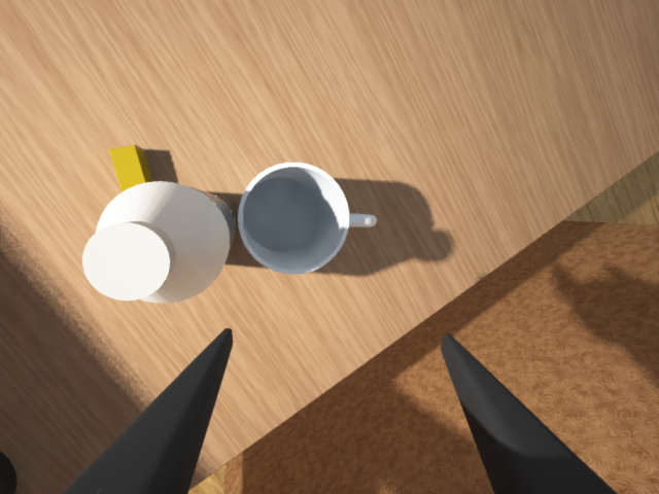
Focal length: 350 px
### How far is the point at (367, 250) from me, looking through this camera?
About 38.1 centimeters.

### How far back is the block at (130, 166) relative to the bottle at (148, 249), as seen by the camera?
About 16.2 centimeters.

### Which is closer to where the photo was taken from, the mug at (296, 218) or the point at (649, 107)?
The mug at (296, 218).

